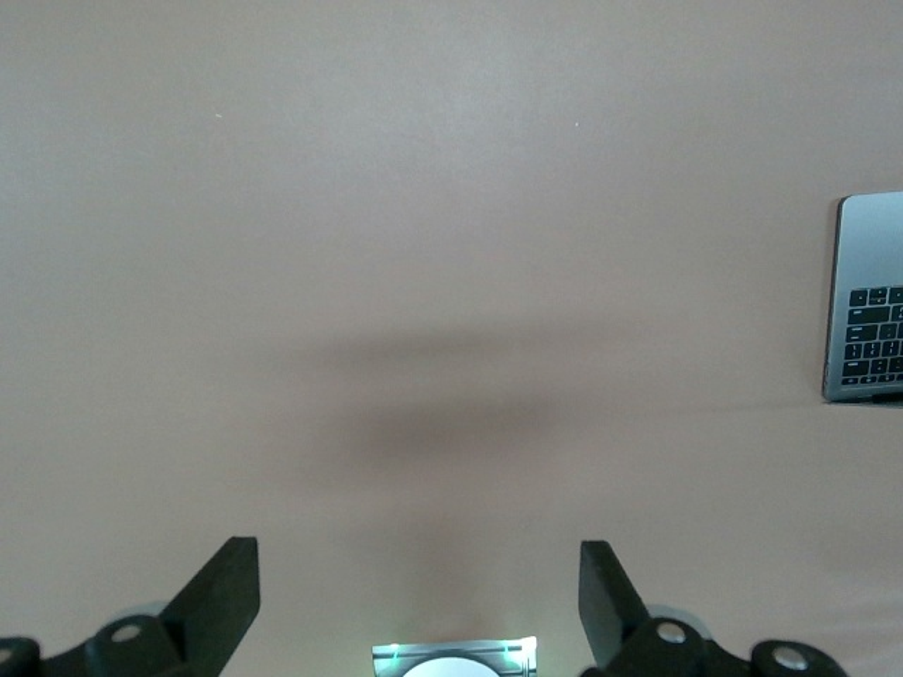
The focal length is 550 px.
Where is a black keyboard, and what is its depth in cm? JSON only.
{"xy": [872, 351], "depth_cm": 55.2}
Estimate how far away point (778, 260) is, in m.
0.54
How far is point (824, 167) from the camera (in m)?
0.51
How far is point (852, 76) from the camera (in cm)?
49.5
